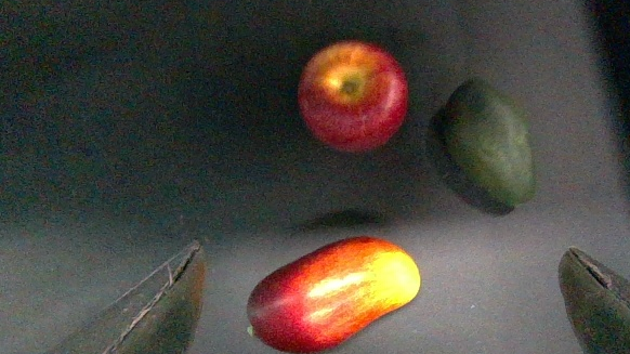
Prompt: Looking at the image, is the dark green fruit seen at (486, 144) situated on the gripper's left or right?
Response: Should be right.

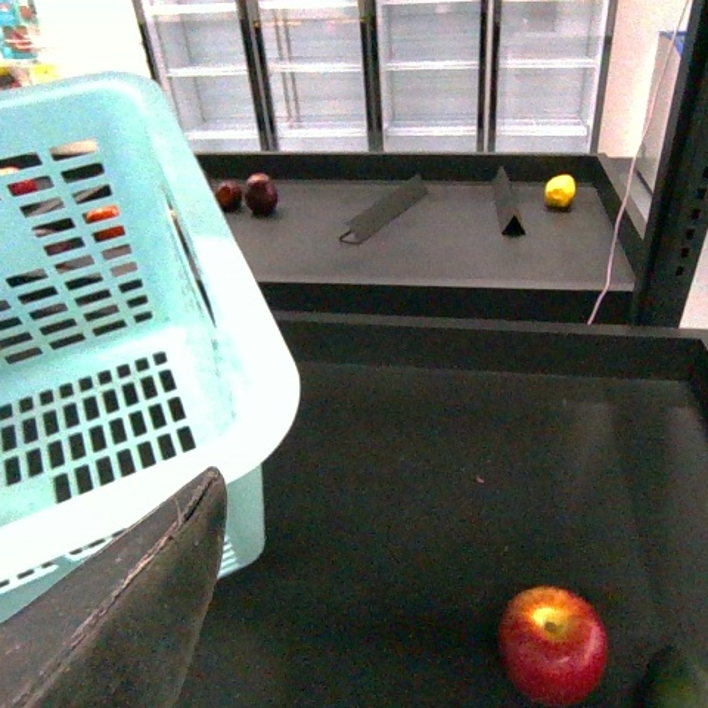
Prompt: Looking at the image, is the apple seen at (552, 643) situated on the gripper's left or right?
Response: Should be right.

